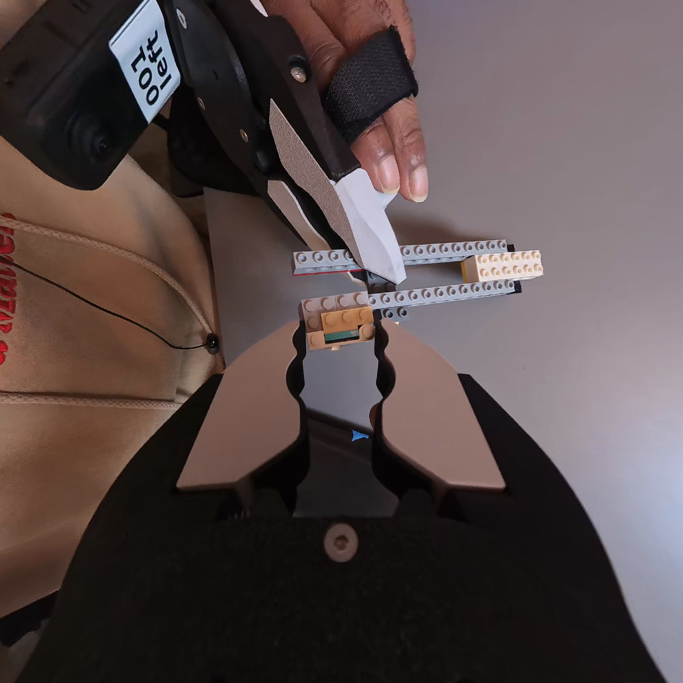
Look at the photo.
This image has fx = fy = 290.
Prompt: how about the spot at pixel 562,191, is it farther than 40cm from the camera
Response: No.

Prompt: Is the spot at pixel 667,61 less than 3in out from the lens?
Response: No.

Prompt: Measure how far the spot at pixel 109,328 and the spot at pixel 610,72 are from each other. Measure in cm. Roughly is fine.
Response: My estimate is 37cm.

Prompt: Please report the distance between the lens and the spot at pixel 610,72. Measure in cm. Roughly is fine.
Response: Close to 17cm.

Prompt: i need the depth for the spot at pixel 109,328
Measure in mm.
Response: 212mm, roughly.

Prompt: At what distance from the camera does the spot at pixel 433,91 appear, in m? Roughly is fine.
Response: I'd say 0.21m.

